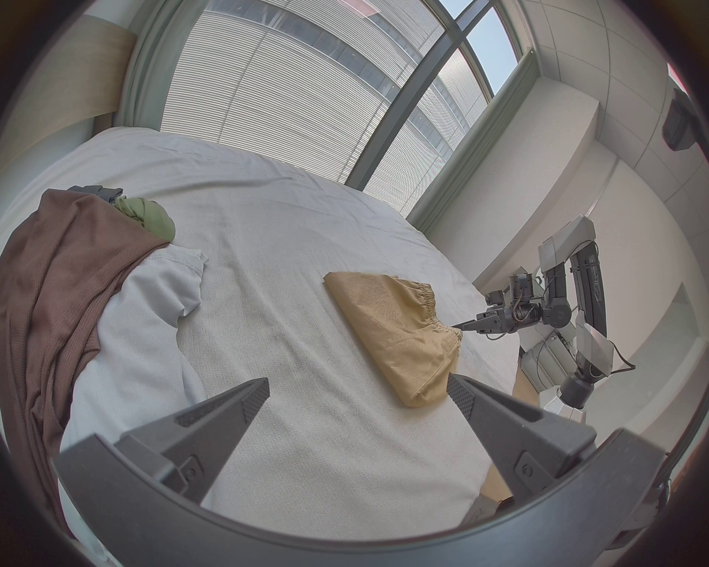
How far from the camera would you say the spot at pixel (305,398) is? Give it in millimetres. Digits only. 190
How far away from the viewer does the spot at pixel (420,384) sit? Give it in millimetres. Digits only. 239
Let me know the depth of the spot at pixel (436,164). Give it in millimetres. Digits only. 1530
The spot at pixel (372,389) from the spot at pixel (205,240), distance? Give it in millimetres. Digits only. 351
